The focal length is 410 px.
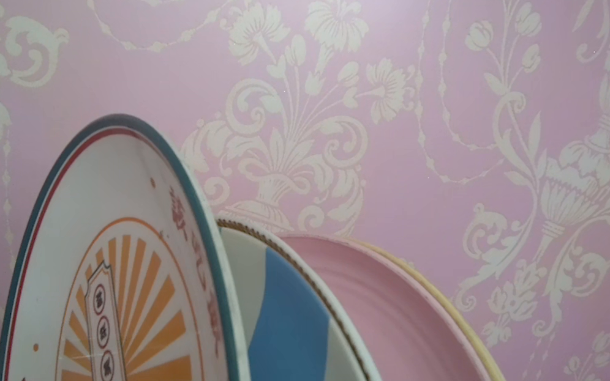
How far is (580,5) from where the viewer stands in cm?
39.0

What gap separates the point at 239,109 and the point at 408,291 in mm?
198

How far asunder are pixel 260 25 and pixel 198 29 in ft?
0.160

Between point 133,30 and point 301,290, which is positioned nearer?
point 301,290

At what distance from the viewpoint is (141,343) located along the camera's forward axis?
0.442 feet

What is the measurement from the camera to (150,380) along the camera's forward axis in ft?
0.428

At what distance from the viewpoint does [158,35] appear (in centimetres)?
29.8

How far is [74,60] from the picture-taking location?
0.285 meters

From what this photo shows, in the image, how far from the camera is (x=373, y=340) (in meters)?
0.210

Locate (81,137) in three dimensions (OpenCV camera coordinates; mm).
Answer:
(-90, -20, 154)

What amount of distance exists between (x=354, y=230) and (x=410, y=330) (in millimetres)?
196

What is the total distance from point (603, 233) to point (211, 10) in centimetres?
43.4

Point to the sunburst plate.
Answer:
(119, 335)

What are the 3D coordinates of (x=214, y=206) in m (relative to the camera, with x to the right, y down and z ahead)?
(-0.079, 0.013, 0.346)

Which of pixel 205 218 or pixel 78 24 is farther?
pixel 78 24

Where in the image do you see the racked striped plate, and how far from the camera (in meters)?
(291, 335), 0.136 meters

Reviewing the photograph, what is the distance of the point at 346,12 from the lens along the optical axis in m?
0.335

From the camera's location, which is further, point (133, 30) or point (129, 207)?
point (133, 30)

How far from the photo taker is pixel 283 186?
0.359 m
